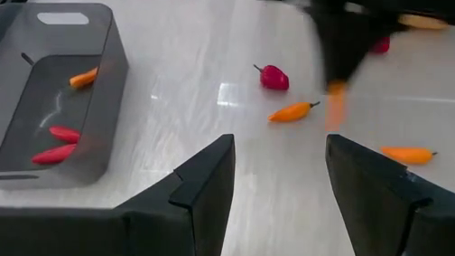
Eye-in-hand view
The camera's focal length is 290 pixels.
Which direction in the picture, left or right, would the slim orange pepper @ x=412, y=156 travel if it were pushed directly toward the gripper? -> left
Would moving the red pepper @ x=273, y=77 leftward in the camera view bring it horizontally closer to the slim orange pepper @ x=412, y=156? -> no
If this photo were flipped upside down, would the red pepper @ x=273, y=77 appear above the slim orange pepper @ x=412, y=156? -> no
